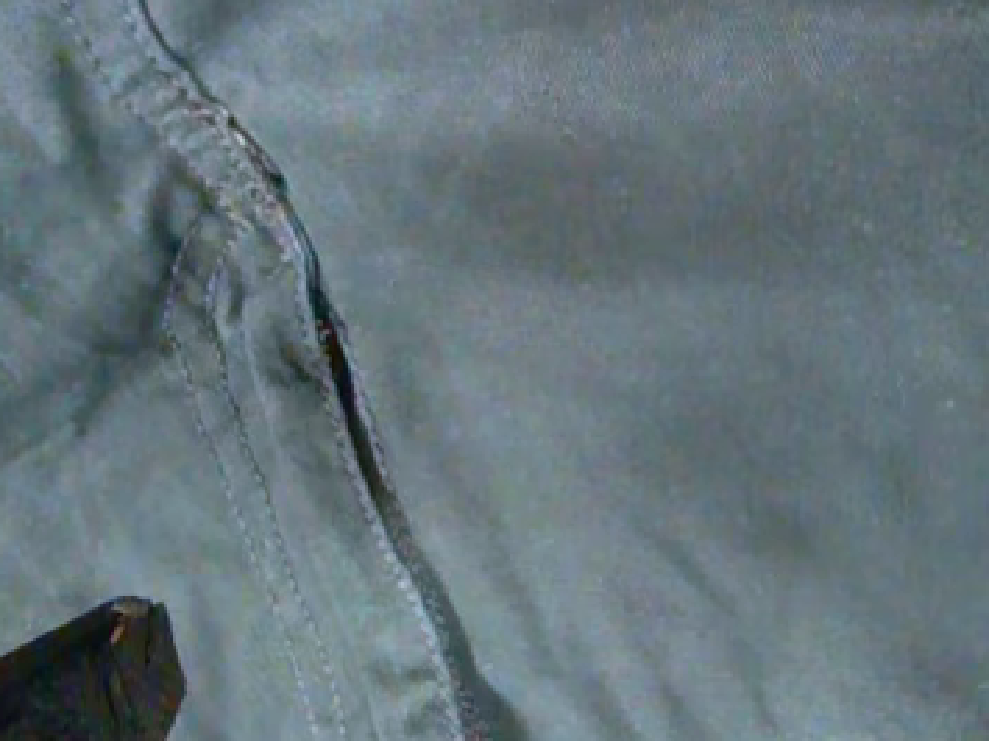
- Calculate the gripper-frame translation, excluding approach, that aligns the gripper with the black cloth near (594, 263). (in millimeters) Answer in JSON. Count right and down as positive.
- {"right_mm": 0, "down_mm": -14}
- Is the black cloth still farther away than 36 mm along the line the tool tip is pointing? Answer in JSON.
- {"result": true}
